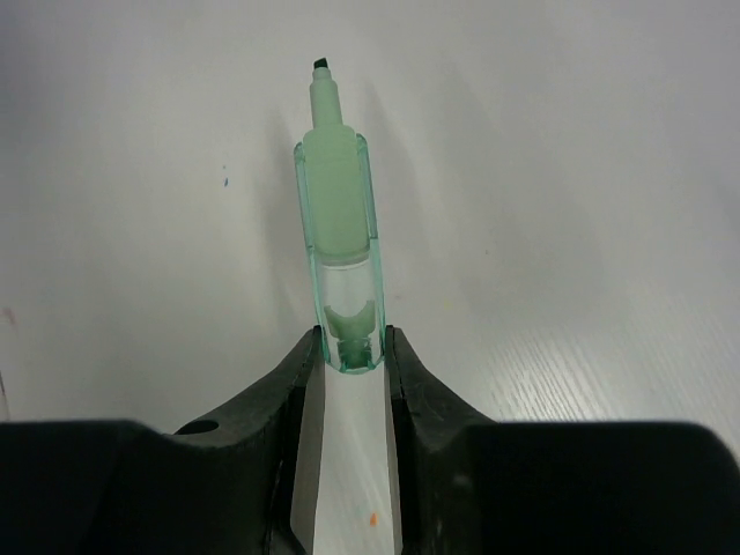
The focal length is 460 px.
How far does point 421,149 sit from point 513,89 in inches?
2.37

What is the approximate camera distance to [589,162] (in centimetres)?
22.8

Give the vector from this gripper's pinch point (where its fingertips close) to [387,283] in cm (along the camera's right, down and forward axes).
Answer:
(1.3, -1.8, 6.7)

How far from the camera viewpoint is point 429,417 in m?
0.08

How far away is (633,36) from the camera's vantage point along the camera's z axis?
0.24m

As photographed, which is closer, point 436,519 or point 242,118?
point 436,519

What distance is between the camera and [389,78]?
0.789ft

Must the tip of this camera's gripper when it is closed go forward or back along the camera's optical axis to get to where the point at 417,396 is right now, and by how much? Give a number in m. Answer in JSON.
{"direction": "back", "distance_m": 0.058}

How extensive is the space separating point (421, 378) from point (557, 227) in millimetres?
150

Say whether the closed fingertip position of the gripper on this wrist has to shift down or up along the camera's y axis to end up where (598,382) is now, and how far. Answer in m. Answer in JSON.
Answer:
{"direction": "down", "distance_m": 0.026}

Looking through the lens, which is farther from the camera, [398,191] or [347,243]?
[398,191]

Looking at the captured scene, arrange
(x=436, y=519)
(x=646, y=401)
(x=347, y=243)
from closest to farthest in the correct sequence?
1. (x=436, y=519)
2. (x=347, y=243)
3. (x=646, y=401)

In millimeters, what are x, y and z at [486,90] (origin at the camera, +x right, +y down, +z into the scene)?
(59, -99, 238)

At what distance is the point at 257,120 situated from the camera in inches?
9.31

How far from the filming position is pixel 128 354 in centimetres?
21.1

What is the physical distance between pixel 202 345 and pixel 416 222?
0.12m

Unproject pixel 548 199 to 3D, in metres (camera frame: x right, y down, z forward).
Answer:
(0.087, -0.040, 0.224)

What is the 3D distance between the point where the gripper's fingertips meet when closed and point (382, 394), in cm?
6.5

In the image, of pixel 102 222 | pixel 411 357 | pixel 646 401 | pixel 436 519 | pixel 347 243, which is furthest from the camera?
pixel 102 222

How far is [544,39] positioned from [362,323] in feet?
0.66

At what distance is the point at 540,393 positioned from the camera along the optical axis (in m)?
0.20

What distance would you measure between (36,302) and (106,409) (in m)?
0.07

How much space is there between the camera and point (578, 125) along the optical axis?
0.762 feet

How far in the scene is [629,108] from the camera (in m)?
0.23

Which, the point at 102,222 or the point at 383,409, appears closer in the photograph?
the point at 383,409

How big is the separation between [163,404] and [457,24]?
244 mm

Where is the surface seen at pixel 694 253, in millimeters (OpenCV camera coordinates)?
(154, -13, 216)
